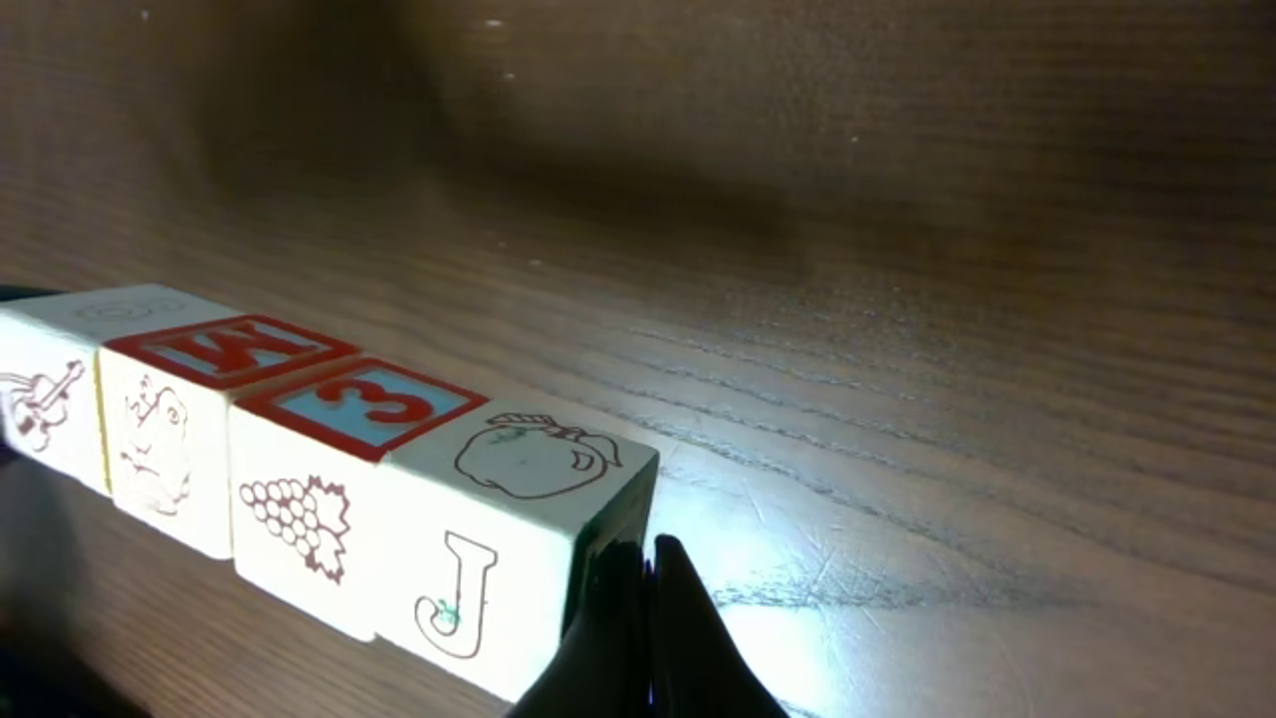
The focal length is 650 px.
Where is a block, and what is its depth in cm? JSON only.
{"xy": [316, 427], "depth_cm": 9.9}
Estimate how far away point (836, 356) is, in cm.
17.1
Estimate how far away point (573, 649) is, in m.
0.063
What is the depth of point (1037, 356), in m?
0.153
